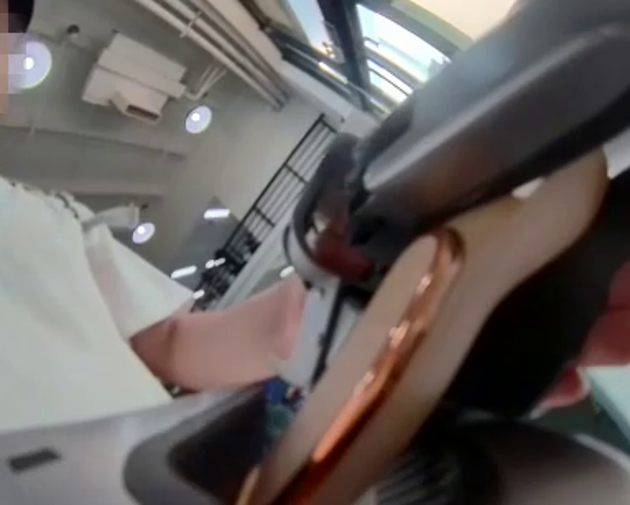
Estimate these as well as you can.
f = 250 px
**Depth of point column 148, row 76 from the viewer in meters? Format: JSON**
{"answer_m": 3.17}

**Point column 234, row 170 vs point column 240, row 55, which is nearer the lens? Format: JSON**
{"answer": "point column 240, row 55"}

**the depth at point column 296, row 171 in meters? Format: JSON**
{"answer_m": 6.08}

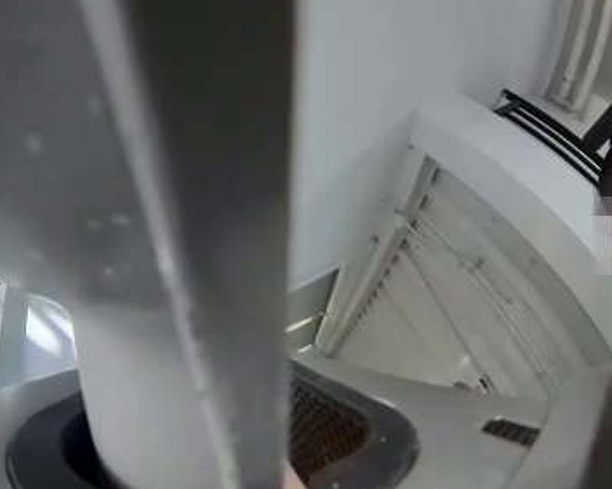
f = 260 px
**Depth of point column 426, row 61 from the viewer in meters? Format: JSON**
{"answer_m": 1.13}

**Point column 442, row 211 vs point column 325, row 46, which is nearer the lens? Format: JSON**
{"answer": "point column 325, row 46"}

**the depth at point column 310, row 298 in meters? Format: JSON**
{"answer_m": 2.98}

